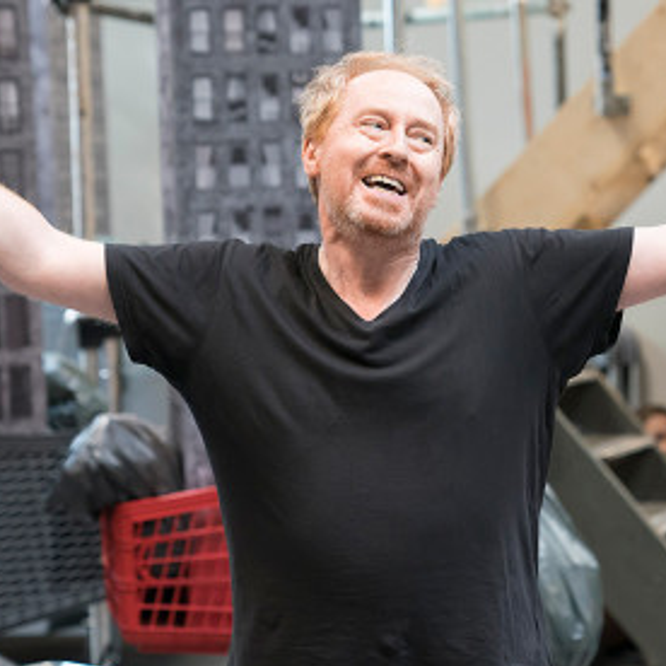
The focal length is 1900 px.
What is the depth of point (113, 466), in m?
4.60
